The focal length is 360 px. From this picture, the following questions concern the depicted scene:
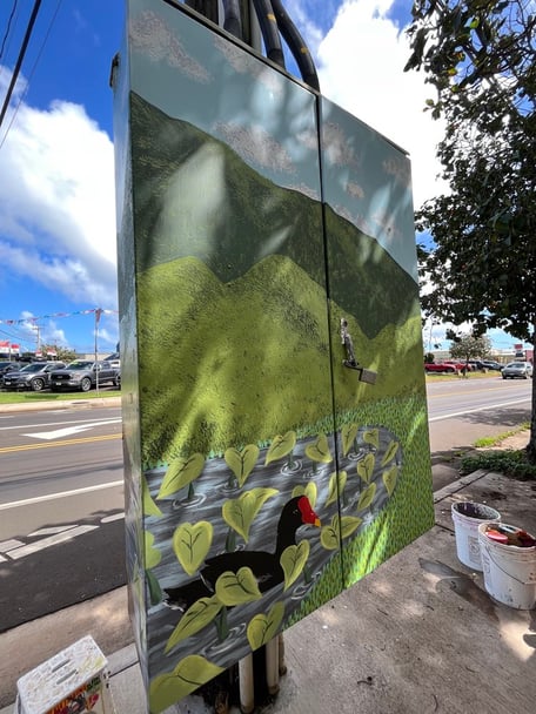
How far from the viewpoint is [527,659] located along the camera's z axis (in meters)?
2.04

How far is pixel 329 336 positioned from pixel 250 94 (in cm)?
89

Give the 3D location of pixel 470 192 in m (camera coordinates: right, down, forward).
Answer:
(2.77, -2.26, 4.99)

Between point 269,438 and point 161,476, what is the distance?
389mm

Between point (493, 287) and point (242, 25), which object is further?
point (493, 287)

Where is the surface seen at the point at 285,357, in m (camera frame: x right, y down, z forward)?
(0.06, 0.00, 1.29)

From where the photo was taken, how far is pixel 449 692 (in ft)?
6.02

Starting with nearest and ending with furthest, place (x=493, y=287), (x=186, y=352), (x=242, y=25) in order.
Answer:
(x=186, y=352)
(x=242, y=25)
(x=493, y=287)

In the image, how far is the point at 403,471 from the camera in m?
1.82

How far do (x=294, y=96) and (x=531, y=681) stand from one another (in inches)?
118

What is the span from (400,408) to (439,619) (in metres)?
1.64

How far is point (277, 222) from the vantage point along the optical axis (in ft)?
4.25

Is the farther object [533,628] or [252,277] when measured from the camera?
[533,628]

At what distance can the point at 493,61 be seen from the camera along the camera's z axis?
148 inches

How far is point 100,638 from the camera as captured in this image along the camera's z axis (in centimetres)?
226

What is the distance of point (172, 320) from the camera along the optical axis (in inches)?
40.9

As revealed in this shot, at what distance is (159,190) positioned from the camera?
1.02 metres

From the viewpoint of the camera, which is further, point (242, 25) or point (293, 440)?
point (242, 25)

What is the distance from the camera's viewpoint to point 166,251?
1.03m

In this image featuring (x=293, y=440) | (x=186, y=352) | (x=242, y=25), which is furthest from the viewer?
(x=242, y=25)

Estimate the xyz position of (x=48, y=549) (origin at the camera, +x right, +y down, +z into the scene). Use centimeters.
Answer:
(-203, 178, 337)

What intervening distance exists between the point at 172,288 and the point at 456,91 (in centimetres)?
489

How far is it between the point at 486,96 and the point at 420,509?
5153mm
